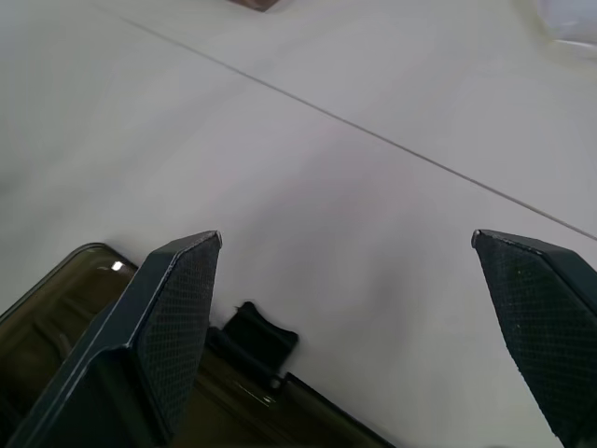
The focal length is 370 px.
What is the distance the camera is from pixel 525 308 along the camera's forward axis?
0.079m

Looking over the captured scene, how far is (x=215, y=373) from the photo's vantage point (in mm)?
166

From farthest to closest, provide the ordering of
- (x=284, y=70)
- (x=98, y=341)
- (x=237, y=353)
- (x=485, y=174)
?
(x=284, y=70) > (x=485, y=174) > (x=237, y=353) > (x=98, y=341)

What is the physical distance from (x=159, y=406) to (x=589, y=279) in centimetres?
8.0

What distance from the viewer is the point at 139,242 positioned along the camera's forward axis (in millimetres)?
211

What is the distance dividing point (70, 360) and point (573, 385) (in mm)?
84

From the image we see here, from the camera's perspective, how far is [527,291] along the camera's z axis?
0.078 m

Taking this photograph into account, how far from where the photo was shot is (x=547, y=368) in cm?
7.1

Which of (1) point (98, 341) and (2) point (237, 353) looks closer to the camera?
(1) point (98, 341)

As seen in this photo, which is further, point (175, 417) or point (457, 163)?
point (457, 163)

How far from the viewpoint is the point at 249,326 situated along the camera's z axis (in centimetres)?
17.9

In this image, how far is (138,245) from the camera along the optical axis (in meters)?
0.210

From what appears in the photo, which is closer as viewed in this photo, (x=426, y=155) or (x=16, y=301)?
(x=16, y=301)

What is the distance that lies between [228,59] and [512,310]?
0.301 meters

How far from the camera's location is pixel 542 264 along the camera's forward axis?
0.241 feet

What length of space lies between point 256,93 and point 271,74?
2.8 centimetres

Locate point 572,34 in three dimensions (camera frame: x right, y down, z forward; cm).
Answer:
(24.4, -16.6, 31.9)

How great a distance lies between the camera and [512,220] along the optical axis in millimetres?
221

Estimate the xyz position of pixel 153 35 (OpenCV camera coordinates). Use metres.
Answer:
(-0.130, -0.174, 0.337)

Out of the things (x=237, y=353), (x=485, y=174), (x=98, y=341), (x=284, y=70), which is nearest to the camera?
(x=98, y=341)

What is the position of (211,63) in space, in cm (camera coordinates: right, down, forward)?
(-7.0, -13.7, 31.2)

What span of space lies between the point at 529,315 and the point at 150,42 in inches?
14.17

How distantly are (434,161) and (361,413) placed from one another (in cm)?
16.9
